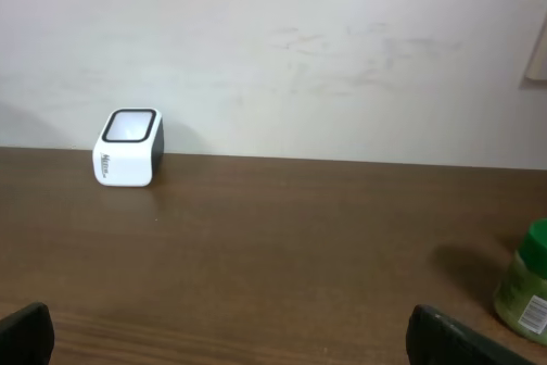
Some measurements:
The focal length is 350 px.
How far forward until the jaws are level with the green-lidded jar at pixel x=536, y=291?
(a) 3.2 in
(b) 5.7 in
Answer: (b) 5.7 in
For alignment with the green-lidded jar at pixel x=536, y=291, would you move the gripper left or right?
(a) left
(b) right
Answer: (b) right
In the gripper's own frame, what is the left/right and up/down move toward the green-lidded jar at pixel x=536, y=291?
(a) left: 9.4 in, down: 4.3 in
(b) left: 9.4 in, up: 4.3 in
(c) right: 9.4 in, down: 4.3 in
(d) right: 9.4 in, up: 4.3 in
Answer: (c) right: 9.4 in, down: 4.3 in
